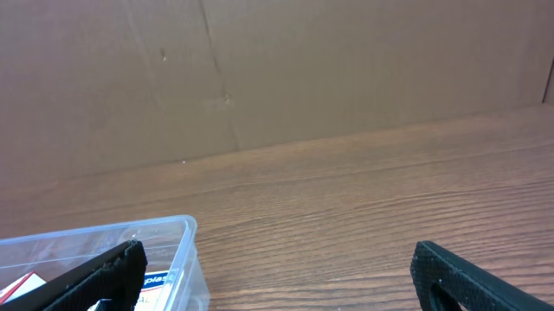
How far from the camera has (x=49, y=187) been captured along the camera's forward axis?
2.112ft

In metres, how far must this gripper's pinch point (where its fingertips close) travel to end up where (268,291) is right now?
0.23

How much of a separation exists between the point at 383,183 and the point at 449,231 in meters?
0.12

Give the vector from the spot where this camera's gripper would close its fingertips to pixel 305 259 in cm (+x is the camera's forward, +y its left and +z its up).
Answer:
(23.3, -3.6, -8.8)

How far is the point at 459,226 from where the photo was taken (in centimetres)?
33.2

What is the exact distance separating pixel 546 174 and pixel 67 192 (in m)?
0.85

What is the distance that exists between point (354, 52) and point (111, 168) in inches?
23.85

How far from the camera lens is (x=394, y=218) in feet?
1.19

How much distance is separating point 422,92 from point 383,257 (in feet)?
1.36

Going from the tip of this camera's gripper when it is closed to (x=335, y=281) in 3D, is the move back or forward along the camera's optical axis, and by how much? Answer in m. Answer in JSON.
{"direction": "forward", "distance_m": 0.200}

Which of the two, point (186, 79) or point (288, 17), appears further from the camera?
point (186, 79)

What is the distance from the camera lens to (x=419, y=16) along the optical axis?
0.53 metres

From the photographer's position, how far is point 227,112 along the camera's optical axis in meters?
0.61

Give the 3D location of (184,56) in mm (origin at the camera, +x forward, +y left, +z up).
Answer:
(556, 178, 195)

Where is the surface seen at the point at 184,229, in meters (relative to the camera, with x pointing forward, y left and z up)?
(0.278, 0.089, -0.075)

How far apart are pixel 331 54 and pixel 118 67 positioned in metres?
0.43

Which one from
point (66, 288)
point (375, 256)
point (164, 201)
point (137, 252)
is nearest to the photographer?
point (66, 288)

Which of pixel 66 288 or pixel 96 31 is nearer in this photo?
pixel 66 288

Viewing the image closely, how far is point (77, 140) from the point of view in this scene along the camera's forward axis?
63.2cm

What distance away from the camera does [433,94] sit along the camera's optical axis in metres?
0.59

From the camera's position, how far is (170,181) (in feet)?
1.86

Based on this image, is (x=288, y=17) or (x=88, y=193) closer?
(x=288, y=17)

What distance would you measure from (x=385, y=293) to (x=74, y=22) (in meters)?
0.67

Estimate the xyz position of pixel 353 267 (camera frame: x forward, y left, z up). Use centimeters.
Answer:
(30.6, -8.7, -12.4)

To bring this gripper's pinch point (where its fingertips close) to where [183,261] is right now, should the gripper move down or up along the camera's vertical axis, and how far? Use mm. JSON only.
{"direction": "down", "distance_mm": 49}

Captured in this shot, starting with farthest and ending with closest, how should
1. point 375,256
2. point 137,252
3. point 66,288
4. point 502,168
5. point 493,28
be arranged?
point 493,28 → point 502,168 → point 375,256 → point 137,252 → point 66,288

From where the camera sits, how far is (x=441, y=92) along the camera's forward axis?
1.926ft
